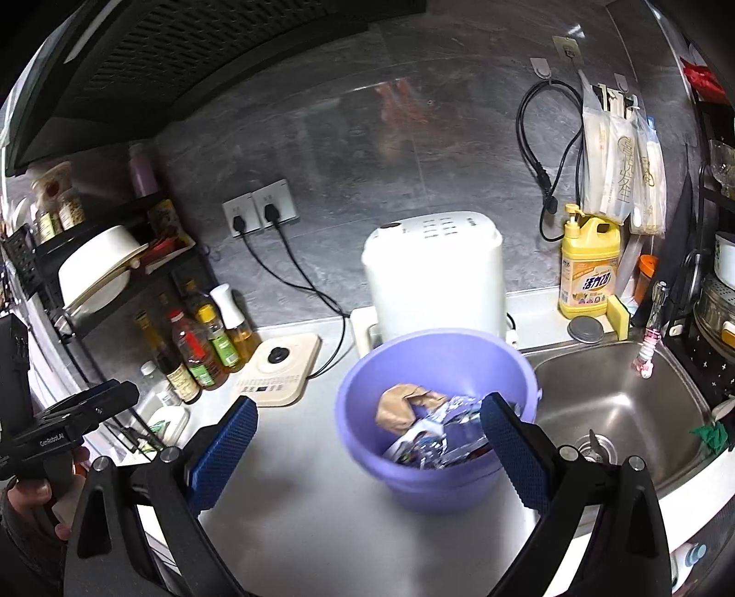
Distance of the point at (414, 391) from the lens?
Options: 48.2 cm | 32.5 cm
=> 32.5 cm
What's the 3D distance the point at (274, 535) to the point at (435, 326)?
Options: 76.2 cm | 8.8 cm | 37.1 cm | 18.0 cm
=> 37.1 cm
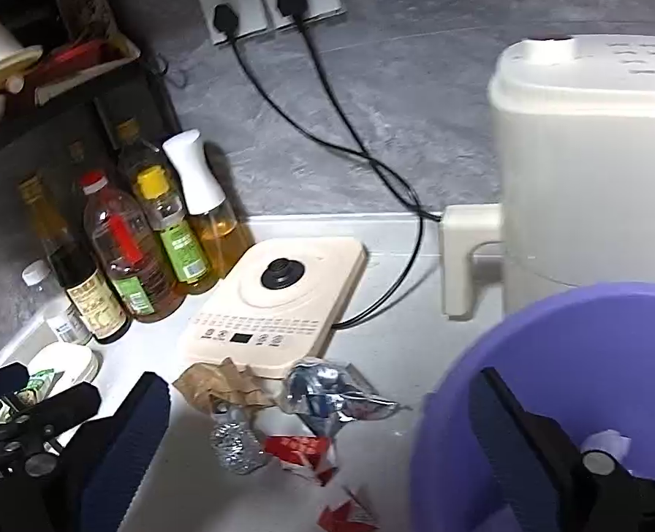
Distance of the point at (324, 324) from the lens?
Options: 45.7 cm | 21.9 cm | 95.4 cm
=> 45.7 cm
What's the 3D distance the point at (72, 424) to the point at (120, 379)?
Options: 53.6 cm | 122.1 cm | 35.5 cm | 80.9 cm
=> 35.5 cm
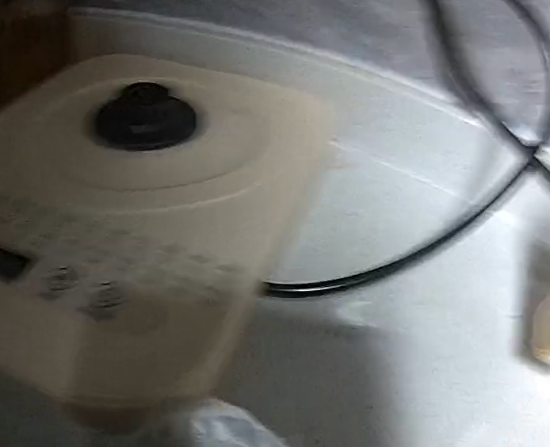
Distance of the point at (486, 319) from the lens?
Options: 202.7 cm | 21.1 cm | 44.8 cm | 95.3 cm
=> 21.1 cm
What's the 3D distance the point at (189, 225) to the point at (329, 305)?
Options: 6.6 cm | 24.4 cm | 12.6 cm
=> 6.6 cm
